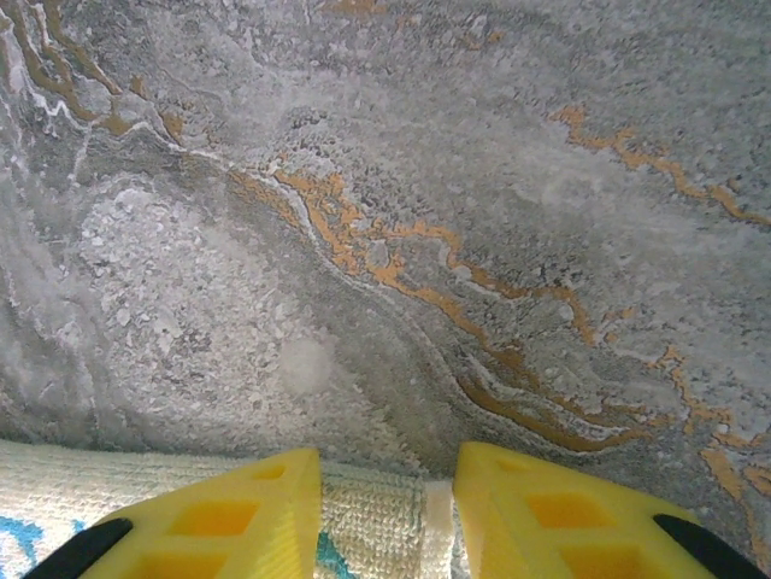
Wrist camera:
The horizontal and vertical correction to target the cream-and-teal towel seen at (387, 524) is 0.0 inches to the left and 0.3 inches down.
